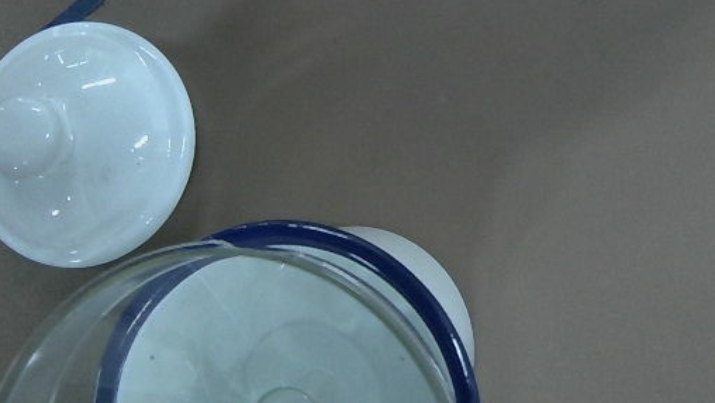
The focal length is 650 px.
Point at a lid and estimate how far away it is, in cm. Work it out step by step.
Pixel: (82, 138)
Edges: (79, 23), (79, 265)
Size in the image = 265 − 23 = 242 px
True size ≈ 10.5 cm
Distance = focal length × true size ÷ size in the image = 650 × 10.5 ÷ 242 = 28.2 cm
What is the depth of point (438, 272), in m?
0.268
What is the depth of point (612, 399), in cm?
26.1
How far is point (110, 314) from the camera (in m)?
0.196
